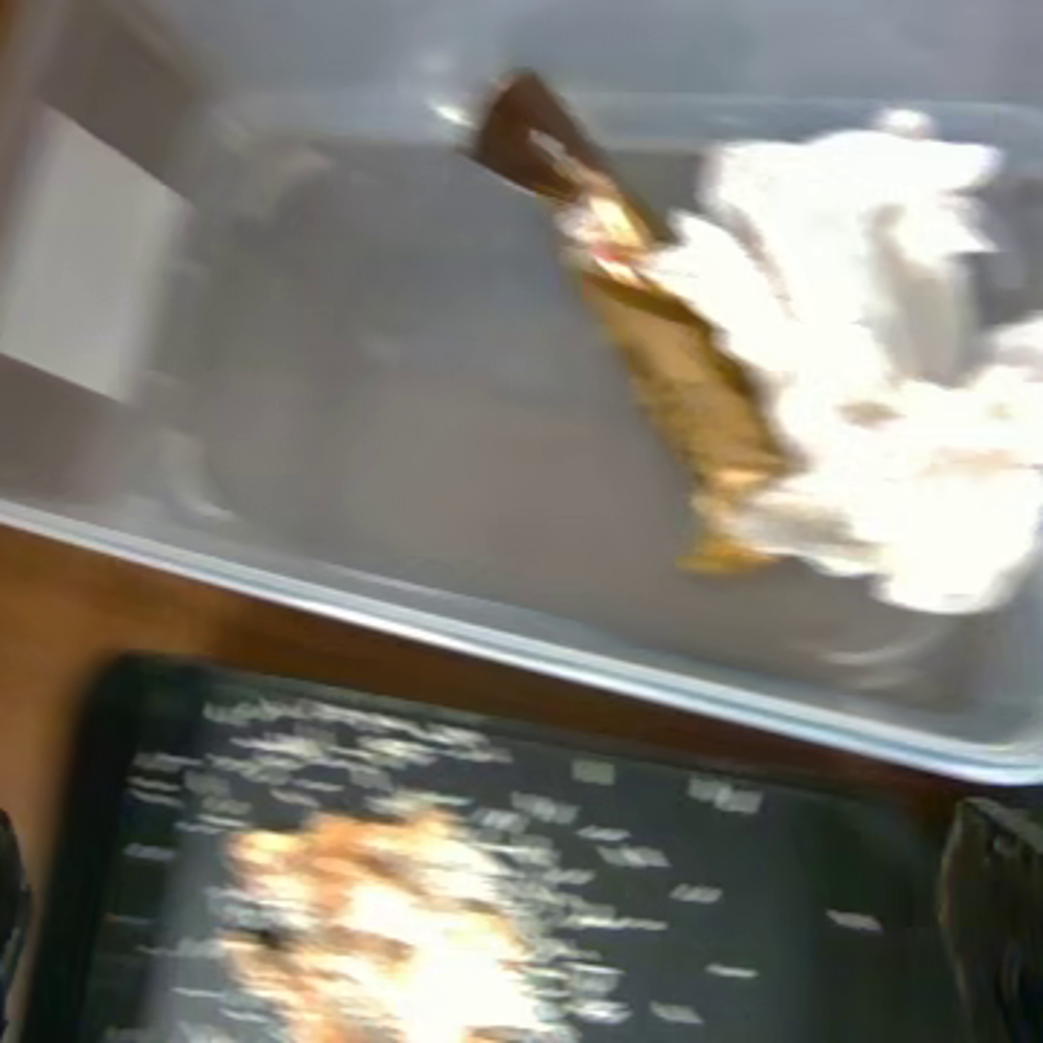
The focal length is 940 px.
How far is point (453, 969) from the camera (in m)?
0.289
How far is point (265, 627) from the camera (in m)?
0.344
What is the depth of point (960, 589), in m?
0.225
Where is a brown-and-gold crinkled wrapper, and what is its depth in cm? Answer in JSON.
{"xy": [531, 146], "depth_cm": 28.7}
